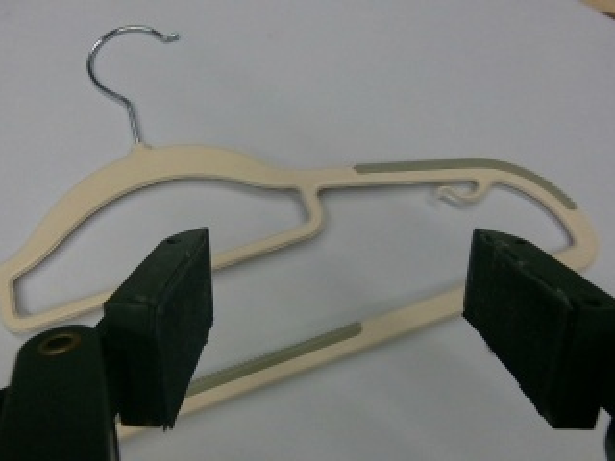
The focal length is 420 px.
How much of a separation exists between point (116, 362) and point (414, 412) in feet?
0.528

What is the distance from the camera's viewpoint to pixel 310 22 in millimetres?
248

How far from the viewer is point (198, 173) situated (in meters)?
0.213

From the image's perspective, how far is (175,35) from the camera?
0.237 meters

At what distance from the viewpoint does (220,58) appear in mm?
236

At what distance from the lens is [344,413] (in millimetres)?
190

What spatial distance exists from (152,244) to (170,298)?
14.2 centimetres

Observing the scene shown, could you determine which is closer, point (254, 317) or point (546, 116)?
point (254, 317)

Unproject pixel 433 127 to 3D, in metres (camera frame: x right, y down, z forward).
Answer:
(0.070, -0.058, 0.234)

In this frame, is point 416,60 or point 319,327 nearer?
point 319,327

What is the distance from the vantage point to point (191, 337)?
8.2cm

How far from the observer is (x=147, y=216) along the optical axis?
208mm

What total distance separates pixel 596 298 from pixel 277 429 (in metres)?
0.153

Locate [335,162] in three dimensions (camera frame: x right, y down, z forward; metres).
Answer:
(0.015, -0.037, 0.224)

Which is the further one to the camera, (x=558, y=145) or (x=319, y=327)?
(x=558, y=145)

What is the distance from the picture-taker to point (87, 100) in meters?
0.223

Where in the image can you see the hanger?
(187,162)

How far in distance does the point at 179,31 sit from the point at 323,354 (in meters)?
0.196
